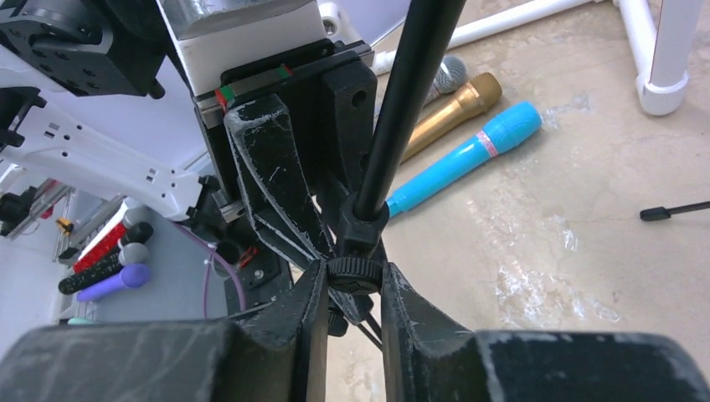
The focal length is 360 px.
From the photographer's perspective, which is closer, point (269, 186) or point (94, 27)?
point (269, 186)

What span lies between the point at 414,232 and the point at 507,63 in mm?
277

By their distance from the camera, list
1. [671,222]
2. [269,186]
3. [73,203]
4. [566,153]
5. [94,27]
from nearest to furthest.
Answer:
[269,186] → [94,27] → [671,222] → [566,153] → [73,203]

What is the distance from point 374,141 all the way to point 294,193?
0.204ft

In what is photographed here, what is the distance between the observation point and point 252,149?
0.441 ft

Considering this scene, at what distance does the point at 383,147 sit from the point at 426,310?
0.149 ft

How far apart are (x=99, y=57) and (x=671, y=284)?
0.46 metres

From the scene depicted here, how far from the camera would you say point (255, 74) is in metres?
0.14

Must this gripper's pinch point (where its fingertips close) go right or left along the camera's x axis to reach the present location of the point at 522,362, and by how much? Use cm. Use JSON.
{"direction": "right", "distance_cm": 1.6}

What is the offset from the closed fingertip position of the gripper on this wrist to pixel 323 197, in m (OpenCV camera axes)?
(-0.018, -0.031, 0.040)

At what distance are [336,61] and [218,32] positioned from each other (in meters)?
0.04

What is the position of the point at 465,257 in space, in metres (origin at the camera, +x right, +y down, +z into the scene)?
(0.123, 0.061, 0.431)

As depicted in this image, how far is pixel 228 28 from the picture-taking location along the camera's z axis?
0.399 ft

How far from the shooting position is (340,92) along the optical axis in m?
0.14

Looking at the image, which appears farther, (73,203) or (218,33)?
(73,203)

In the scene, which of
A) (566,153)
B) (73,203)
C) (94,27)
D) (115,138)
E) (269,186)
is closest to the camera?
(269,186)

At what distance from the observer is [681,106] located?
14.89 inches

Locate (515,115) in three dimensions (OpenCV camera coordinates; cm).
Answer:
(18.1, -10.7, 42.6)

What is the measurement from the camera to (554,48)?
0.48m

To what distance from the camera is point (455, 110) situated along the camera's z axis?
0.48 meters

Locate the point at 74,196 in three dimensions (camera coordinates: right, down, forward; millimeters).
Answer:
(-980, -33, 1224)

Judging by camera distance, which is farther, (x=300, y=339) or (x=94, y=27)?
(x=94, y=27)

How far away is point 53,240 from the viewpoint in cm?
116.0

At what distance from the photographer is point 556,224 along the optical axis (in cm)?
39.5

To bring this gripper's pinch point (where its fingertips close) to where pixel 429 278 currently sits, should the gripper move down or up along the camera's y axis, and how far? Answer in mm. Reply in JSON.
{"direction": "down", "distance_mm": 62}

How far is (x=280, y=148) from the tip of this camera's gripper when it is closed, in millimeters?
57

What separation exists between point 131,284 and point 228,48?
2.389 ft
